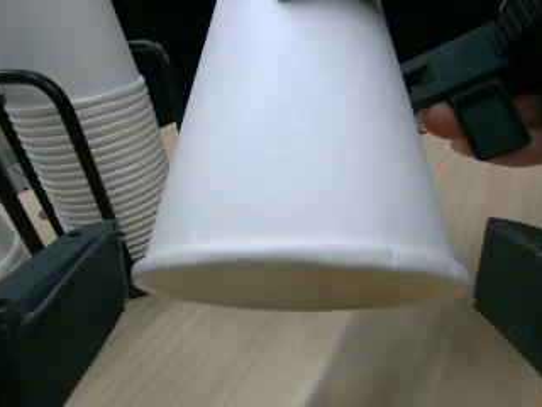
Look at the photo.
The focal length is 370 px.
point (102, 44) depth (m)	0.18
point (280, 27) depth (m)	0.08
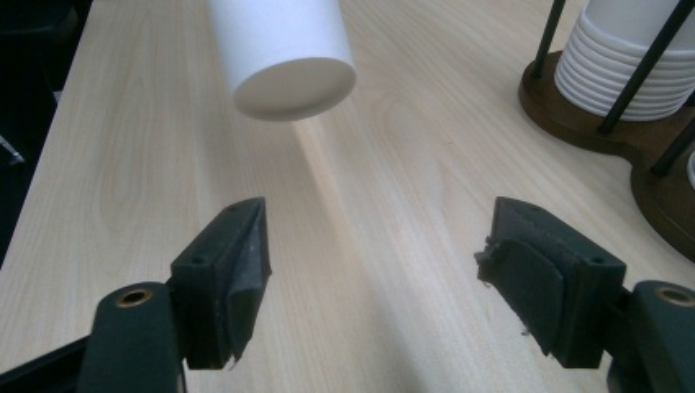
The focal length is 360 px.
point (299, 205) depth (m)	0.21
point (585, 103) depth (m)	0.22
